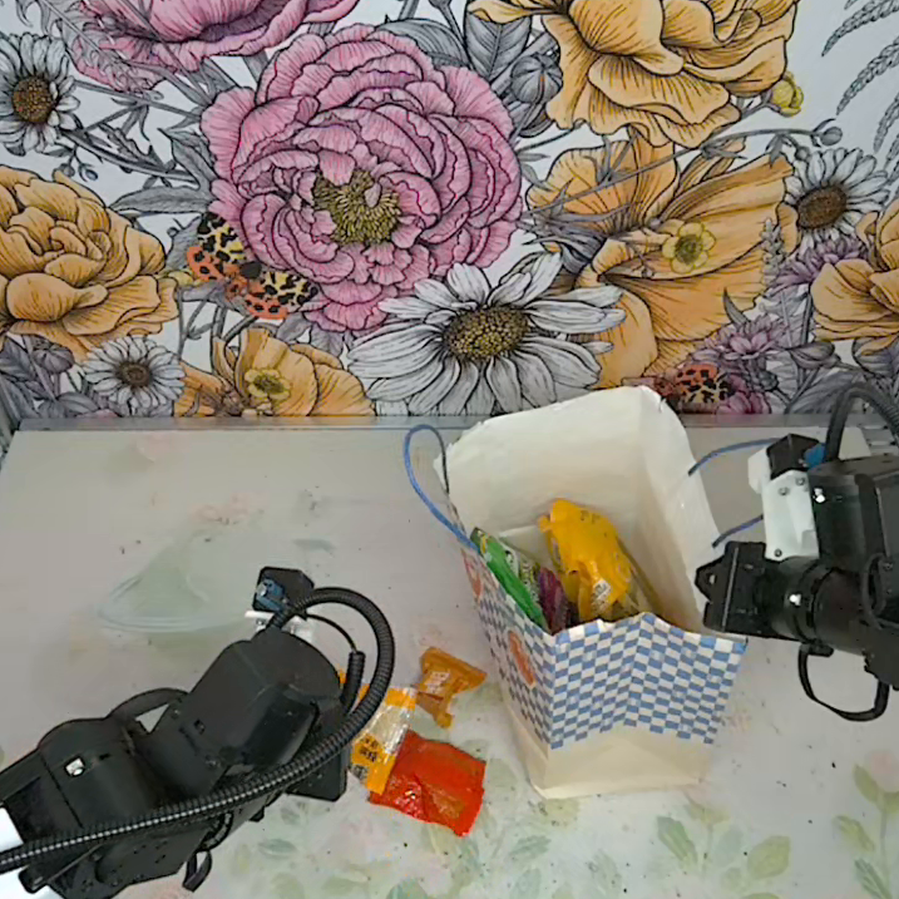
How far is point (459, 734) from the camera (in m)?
0.958
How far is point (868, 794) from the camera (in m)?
0.925
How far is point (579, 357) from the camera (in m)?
1.202
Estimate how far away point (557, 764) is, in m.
0.872
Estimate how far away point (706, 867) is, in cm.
87.6
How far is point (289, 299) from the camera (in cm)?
112.4
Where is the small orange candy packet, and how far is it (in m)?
(444, 676), 0.975 m
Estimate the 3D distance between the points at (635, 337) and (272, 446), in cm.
47.4
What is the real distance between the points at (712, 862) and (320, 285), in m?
0.739
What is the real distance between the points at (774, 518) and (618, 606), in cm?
21.2
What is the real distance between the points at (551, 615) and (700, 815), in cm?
23.6
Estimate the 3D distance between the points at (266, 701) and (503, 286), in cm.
73.9
